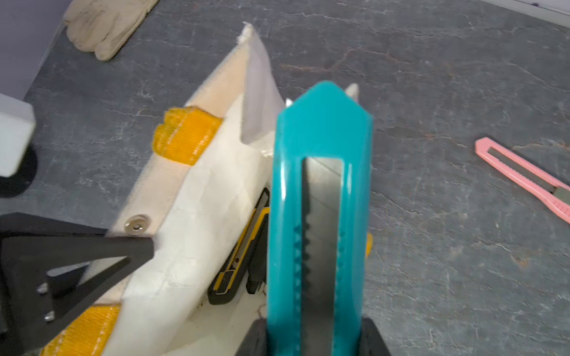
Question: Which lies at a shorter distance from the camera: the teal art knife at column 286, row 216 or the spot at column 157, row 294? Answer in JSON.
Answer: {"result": "teal art knife at column 286, row 216"}

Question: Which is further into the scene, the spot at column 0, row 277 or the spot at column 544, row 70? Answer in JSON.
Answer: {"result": "spot at column 544, row 70"}

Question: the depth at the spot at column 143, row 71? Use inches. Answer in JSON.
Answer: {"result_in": 18.9}

